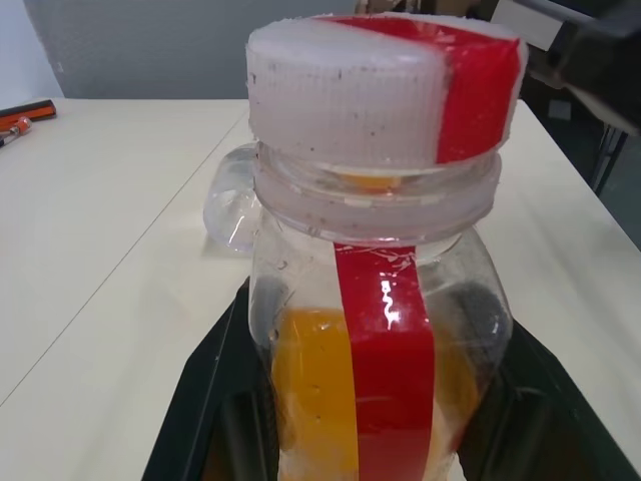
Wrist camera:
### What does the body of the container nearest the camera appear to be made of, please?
It appears to be made of clear plastic.

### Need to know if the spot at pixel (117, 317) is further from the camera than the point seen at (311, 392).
yes

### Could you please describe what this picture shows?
A clear bottle with a white and red cap, a red stripe down its front and something orange showing through it stands close to the camera, with dark gripper parts near it and a pale tabletop behind.

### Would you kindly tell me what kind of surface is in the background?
A pale, off-white tabletop.

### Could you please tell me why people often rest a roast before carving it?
Resting lets the juices settle back into the meat, so less is lost when it is cut.

